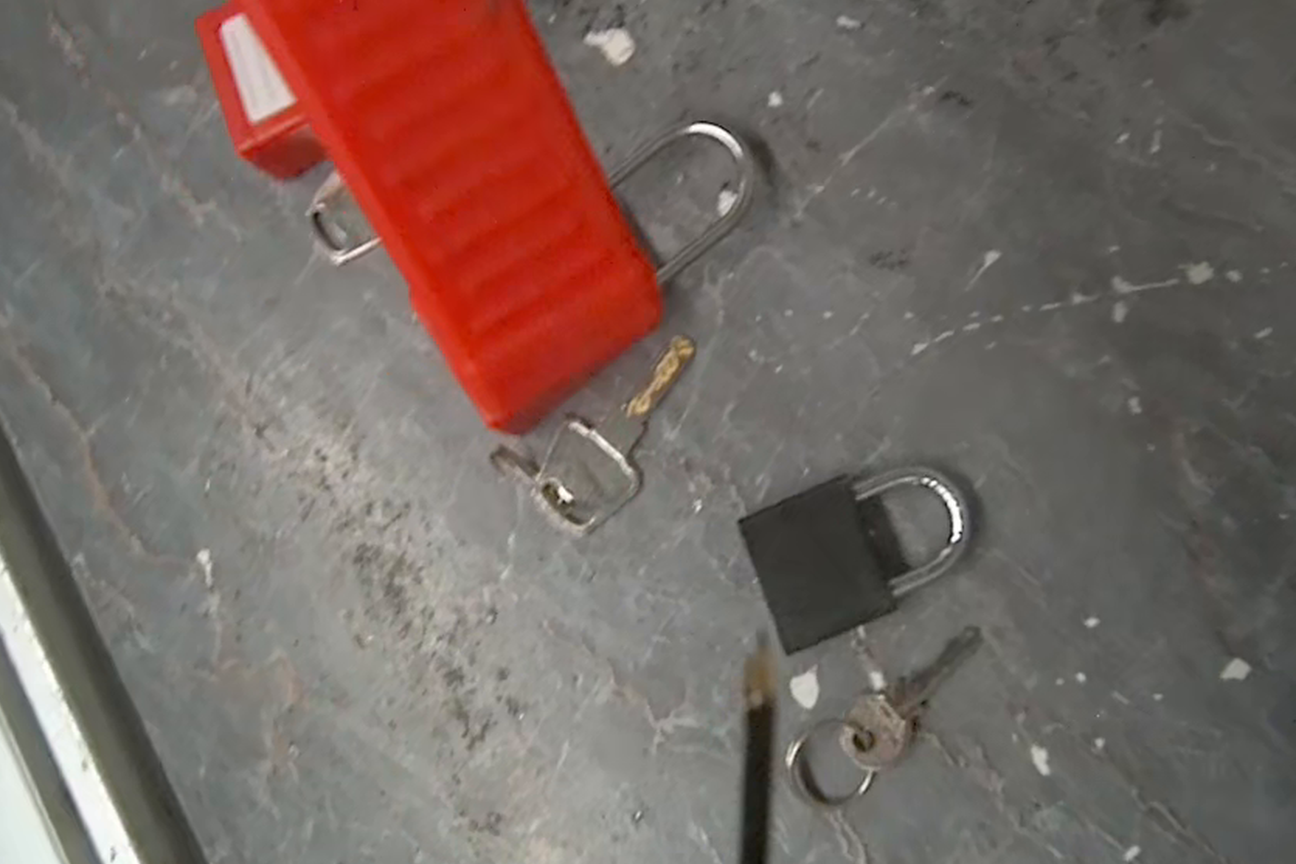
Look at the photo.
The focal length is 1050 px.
Compute the depth of the small black padlock @ (821, 548) in camera coordinates. Reply in plain English.

Somewhere near 24.0 centimeters.

What's the physical length of the small black padlock @ (821, 548)? Reply in plain English.

Approximately 5.1 centimeters.

In this picture, how far from the camera is the key @ (582, 476)? Reply in plain English.

Depth: 25.8 centimeters.

Find the real distance, not the image one, between the key @ (582, 476) and the small black padlock @ (821, 548). Reply in plain English.

roughly 6.2 centimeters

